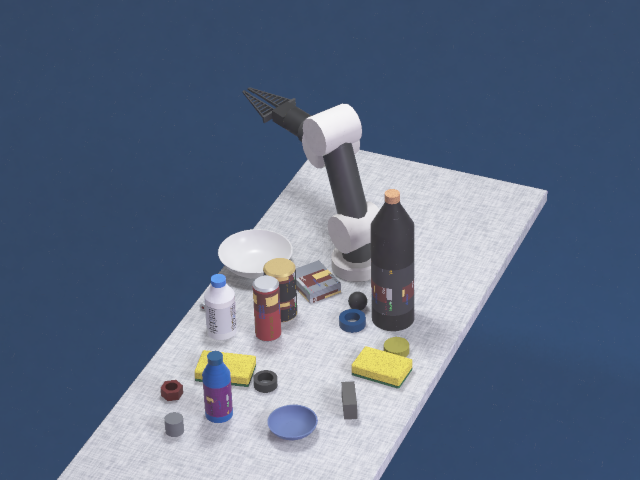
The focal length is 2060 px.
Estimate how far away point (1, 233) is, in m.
5.725
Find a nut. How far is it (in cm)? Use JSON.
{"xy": [171, 390], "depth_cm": 405.2}
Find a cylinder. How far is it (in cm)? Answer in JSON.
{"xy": [174, 424], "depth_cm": 392.1}
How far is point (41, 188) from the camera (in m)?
5.900
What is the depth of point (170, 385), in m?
4.044
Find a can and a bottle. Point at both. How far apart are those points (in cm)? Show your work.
Can: pixel (267, 308), depth ≈ 411.3 cm
Bottle: pixel (217, 389), depth ≈ 391.9 cm
Difference in the image plane ≈ 17.3 cm
Depth difference = 411.3 − 391.9 = 19.4 cm
Distance = √(difference in the image plane² + depth difference²) = √(17.3² + 19.4²) = 26.0 cm
